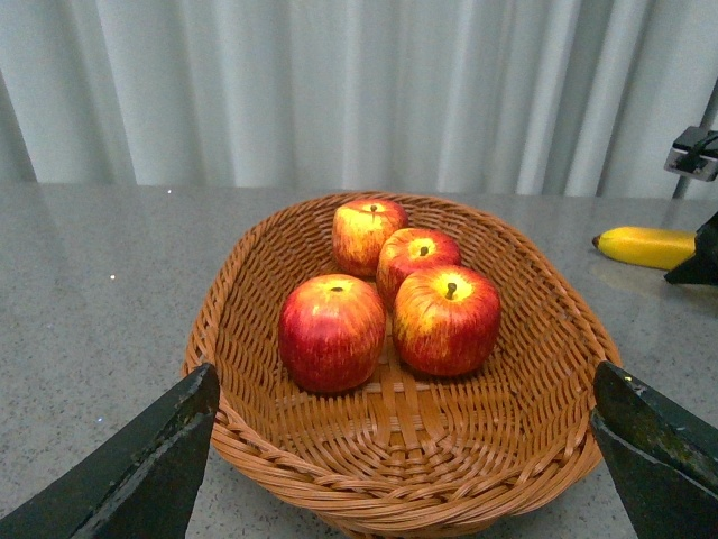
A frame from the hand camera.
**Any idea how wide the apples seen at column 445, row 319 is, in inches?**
2.6 inches.

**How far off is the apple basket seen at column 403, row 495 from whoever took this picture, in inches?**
6.5 inches.

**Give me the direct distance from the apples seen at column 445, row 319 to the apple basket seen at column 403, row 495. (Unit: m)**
0.122 metres.

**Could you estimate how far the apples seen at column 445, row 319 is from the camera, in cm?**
26.7 centimetres.

